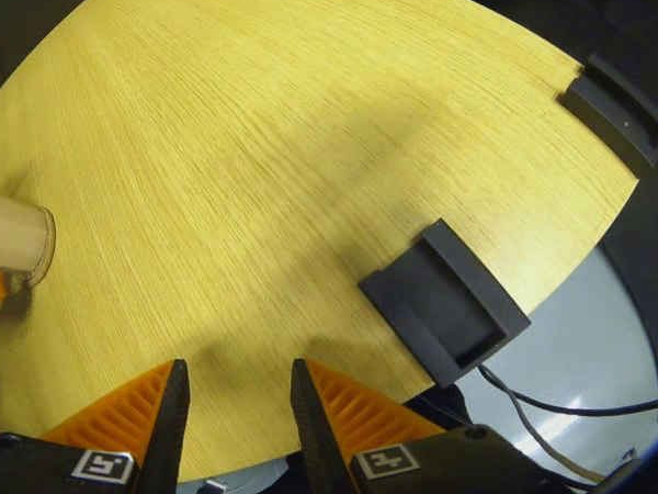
depth from camera for pixel column 58, row 371
In mm, please. Digits only. 238
please estimate depth for pixel column 449, row 157
In mm, please. Digits only. 190
What is the distance between the camera and pixel column 148, row 294? In mm, please. Digits only. 228
Pixel column 148, row 294 from pixel column 286, row 7, distance? In mm, please. Digits only. 309
Give me the depth of pixel column 317, row 220. In mm, please. Digits only. 206
Tell me the distance between pixel column 286, row 67 and pixel column 317, row 220. In mm, please. Digits only. 141
